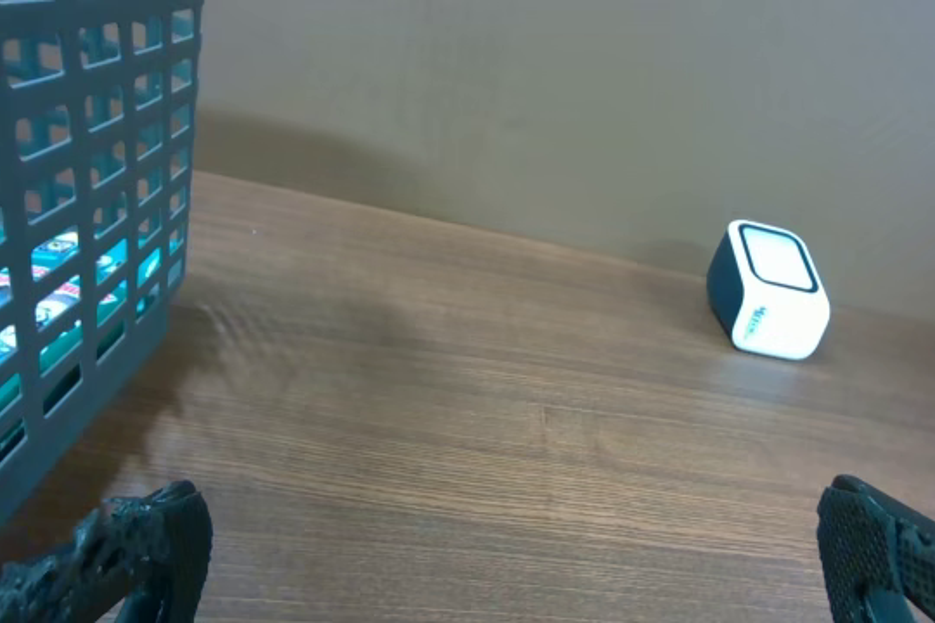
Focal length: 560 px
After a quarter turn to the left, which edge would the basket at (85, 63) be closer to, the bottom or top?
bottom
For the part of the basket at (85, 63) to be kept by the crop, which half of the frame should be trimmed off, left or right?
right
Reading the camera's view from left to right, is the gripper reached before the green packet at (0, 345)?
no
